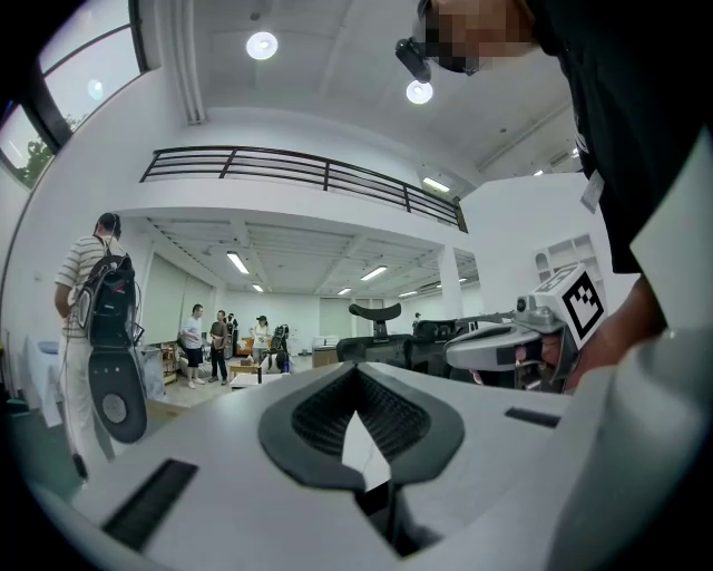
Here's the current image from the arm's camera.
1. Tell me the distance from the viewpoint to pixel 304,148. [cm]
249.3 cm.
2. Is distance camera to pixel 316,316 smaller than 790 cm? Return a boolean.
True
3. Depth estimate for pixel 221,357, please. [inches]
121.1 in.
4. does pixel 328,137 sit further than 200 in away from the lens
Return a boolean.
False
